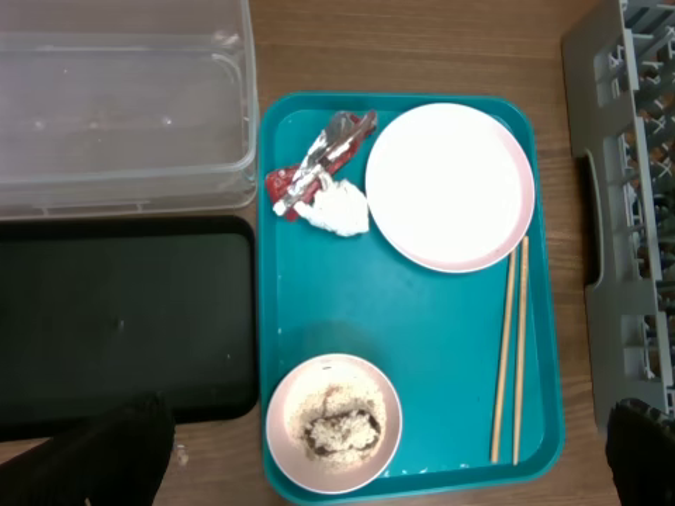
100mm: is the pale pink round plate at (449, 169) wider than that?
Yes.
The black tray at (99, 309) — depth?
431mm.
